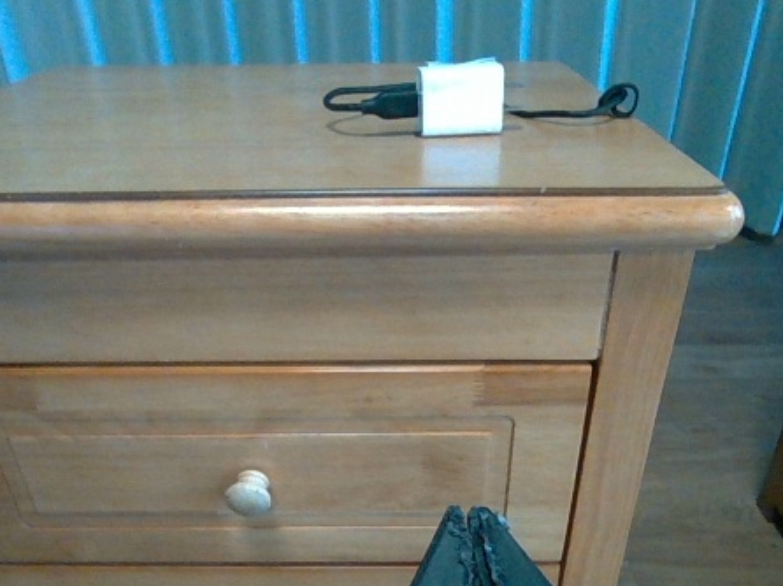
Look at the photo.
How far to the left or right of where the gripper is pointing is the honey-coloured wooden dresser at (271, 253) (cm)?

Looks like 6.5 cm left.

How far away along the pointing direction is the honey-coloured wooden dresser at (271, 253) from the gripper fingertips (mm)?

Something like 230 mm.

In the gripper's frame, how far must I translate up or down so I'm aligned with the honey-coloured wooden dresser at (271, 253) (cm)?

The gripper should go 4.6 cm down.

